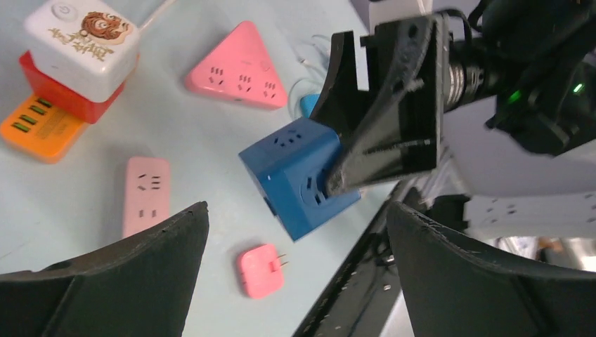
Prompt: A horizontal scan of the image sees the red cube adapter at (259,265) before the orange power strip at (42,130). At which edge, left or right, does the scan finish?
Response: left

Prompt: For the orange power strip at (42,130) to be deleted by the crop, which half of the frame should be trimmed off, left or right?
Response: left

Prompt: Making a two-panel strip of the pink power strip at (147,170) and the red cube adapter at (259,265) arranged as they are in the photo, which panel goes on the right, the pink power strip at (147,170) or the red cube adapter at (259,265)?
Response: the red cube adapter

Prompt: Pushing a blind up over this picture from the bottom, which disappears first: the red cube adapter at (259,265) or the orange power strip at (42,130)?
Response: the red cube adapter

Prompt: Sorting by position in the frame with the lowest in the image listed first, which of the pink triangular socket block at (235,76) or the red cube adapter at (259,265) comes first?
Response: the red cube adapter

